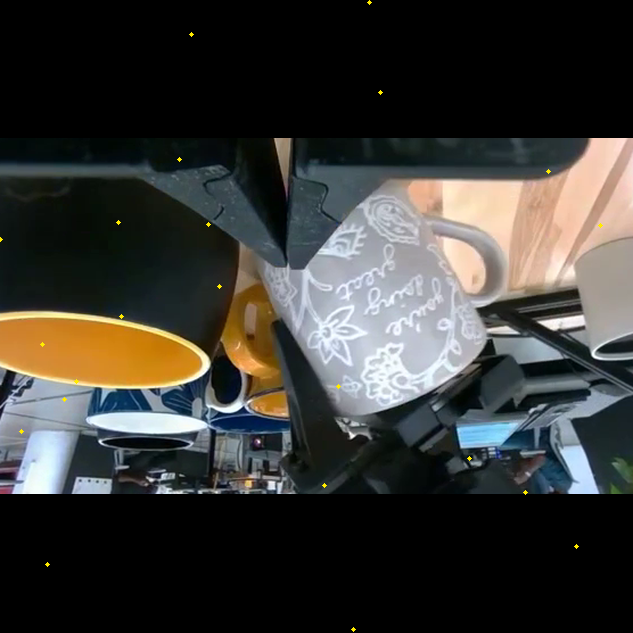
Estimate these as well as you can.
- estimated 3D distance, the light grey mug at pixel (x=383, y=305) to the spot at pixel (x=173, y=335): 3 inches
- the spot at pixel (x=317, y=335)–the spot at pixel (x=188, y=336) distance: 2 inches
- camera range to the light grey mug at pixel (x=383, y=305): 6 inches
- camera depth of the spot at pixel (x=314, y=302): 7 inches
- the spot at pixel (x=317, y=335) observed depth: 7 inches
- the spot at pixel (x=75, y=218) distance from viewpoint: 5 inches
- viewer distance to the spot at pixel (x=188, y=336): 6 inches
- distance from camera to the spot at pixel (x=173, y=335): 5 inches
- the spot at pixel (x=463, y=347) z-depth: 7 inches
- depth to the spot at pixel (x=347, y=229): 7 inches
